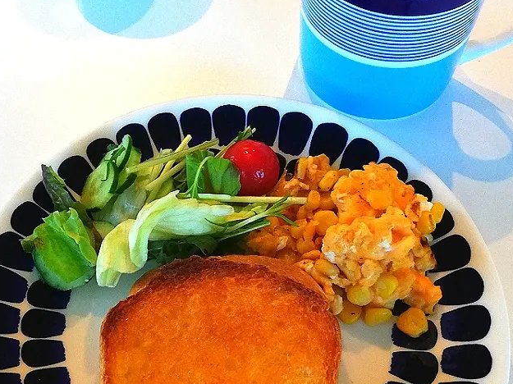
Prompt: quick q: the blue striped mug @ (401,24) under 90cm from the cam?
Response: Yep.

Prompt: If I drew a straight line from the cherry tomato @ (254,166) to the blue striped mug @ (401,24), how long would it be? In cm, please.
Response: 9.5

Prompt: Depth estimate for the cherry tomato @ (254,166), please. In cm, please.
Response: 44.5

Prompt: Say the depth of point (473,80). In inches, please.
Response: 20.3

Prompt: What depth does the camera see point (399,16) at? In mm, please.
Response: 412

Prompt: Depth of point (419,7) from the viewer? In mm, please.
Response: 407

